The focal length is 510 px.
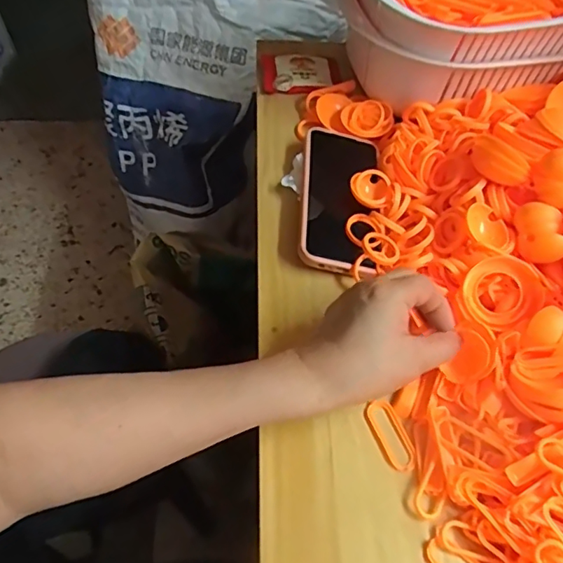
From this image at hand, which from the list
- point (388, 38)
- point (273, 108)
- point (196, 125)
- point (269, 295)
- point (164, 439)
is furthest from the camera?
point (196, 125)

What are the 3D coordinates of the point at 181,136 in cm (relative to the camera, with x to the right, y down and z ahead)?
(-18.0, -25.9, 91.7)

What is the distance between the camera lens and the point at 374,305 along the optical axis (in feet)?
1.10

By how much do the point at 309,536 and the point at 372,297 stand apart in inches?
6.61

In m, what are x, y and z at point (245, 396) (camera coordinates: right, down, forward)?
(-0.023, 0.073, 0.323)

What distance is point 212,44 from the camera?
0.84 metres

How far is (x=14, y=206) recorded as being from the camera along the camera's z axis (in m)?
1.41

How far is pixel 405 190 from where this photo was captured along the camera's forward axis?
18.65 inches

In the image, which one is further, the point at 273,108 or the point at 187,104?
the point at 187,104

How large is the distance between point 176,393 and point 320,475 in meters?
0.13

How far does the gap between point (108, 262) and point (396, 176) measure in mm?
1016

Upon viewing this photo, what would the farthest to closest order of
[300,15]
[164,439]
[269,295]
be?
1. [300,15]
2. [269,295]
3. [164,439]

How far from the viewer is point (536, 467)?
0.33 m

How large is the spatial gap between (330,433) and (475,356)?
0.12 meters

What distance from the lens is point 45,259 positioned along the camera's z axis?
52.20 inches

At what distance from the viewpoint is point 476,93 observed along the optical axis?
51.0 centimetres

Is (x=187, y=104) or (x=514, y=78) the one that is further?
(x=187, y=104)

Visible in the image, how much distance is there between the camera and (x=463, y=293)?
0.40m

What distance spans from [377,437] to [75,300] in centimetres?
106.4

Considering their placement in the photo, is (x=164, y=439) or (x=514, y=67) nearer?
(x=164, y=439)

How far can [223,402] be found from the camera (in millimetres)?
321

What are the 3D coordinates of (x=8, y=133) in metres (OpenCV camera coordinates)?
(-0.842, -0.456, 1.576)

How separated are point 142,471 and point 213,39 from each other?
0.72 meters
